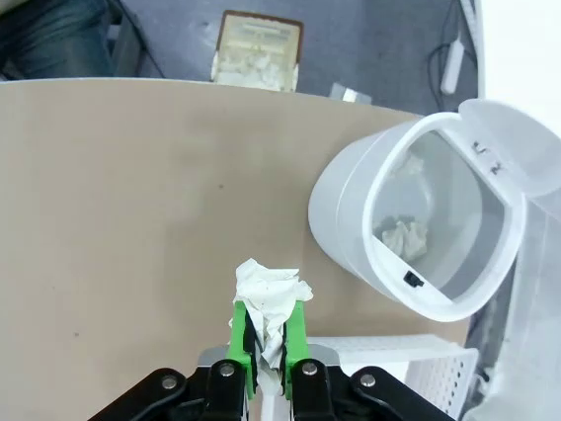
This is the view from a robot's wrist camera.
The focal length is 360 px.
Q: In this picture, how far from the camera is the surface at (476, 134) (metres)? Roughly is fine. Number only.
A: 0.21
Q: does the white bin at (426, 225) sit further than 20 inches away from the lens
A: No
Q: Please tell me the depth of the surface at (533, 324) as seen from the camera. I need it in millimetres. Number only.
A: 1175
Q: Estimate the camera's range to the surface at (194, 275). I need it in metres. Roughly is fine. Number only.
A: 0.33
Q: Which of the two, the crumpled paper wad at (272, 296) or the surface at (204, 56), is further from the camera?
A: surface at (204, 56)
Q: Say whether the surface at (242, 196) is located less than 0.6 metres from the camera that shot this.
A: Yes
